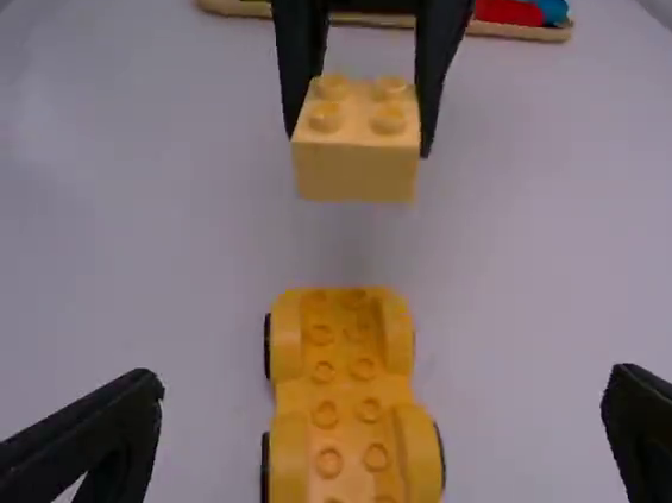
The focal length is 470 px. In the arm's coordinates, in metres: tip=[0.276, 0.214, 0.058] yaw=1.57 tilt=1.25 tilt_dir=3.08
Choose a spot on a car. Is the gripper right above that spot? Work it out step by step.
Car: pixel (346, 409)
Spot straight below the gripper: (348, 498)
Gap right in the picture ≈ -0.002 m
Gap up in the picture ≈ 0.029 m
Picture right, in the arm's axes = (cos(yaw), sin(yaw)) = (cos(1.57), sin(1.57)) = (0.001, 1.000)
Picture up, in the arm's axes = (-sin(yaw), cos(yaw)) = (-1.000, 0.001)
Move = gap right × picture right + gap up × picture up = -0.002 × (0.001, 1.000) + 0.029 × (-1.000, 0.001) = (-0.029, -0.002) m
Goal = tip + move = (0.276, 0.214) + (-0.029, -0.002) = (0.247, 0.212) m
Length of the move = √((-0.029)² + (-0.002)²) = 0.029 m
Lined up (within 0.02 m)? 0.029 ≥ 0.02, so no
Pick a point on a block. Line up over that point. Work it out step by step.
Block: pixel (358, 168)
Spot straight below the gripper: (348, 498)
Gap right in the picture ≈ -0.009 m, after correcting for the viewing angle (in raw pixels, the point is right of the landing spot)
Gap up in the picture ≈ 0.049 m
Picture right, in the arm's axes = (cos(yaw), sin(yaw)) = (cos(1.57), sin(1.57)) = (0.001, 1.000)
Picture up, in the arm's axes = (-sin(yaw), cos(yaw)) = (-1.000, 0.001)
Move = gap right × picture right + gap up × picture up = -0.009 × (0.001, 1.000) + 0.049 × (-1.000, 0.001) = (-0.049, -0.009) m
Goal = tip + move = (0.276, 0.214) + (-0.049, -0.009) = (0.227, 0.205) m
Length of the move = √((-0.049)² + (-0.009)²) = 0.050 m
Lined up before moving (within 0.02 m)? 0.050 ≥ 0.02, so no
